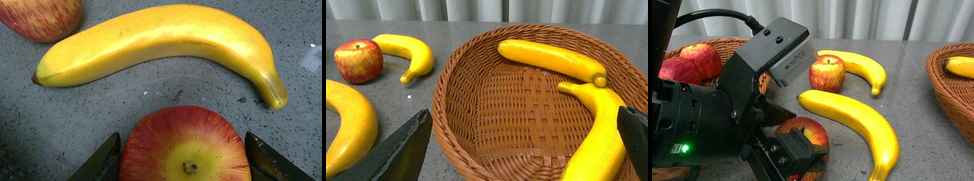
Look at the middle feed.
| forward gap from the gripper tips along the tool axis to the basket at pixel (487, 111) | 16.4 centimetres |
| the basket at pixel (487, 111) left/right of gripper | Left |
